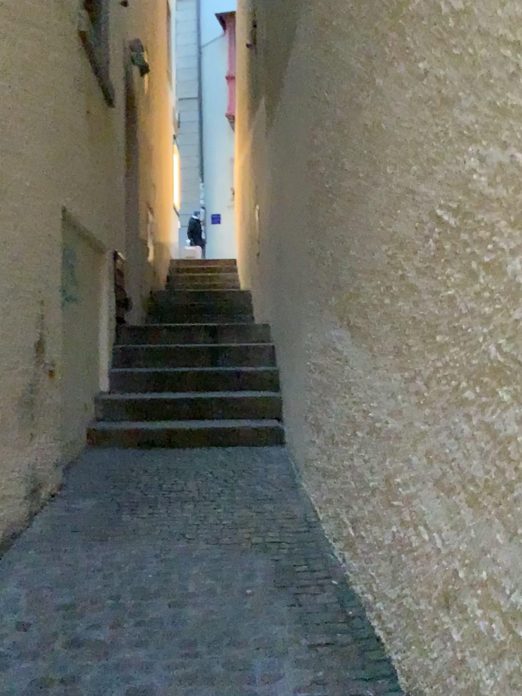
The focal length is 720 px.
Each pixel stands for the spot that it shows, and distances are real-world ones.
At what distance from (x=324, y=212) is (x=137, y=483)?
6.20ft

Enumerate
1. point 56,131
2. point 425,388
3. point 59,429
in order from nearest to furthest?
point 425,388 → point 56,131 → point 59,429

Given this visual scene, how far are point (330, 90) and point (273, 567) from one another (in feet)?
5.69

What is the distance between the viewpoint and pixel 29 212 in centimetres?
332

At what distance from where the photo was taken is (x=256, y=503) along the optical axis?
3455 mm

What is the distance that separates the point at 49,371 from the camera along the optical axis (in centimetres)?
383

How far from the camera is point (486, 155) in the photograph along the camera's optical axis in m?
1.19

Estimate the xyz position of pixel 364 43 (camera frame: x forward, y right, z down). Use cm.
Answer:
(205, 30, -87)

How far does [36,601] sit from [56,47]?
2.89 meters

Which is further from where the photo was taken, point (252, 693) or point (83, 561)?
point (83, 561)

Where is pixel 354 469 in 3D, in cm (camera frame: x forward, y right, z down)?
(229, 29, 38)

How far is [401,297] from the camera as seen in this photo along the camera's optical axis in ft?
5.60

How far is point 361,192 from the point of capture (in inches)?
84.2

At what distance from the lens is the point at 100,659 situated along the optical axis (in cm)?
192

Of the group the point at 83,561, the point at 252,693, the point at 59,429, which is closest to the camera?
the point at 252,693

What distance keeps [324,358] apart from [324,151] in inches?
31.8

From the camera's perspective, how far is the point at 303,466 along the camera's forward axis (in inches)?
147

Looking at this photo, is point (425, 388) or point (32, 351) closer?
point (425, 388)

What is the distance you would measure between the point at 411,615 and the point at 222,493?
2.10 metres

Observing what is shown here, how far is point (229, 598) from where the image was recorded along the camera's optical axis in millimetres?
2324

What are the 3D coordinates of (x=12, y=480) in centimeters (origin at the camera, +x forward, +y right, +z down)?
(302, -105, 56)

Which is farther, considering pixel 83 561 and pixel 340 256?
pixel 83 561

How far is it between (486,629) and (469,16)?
3.38ft
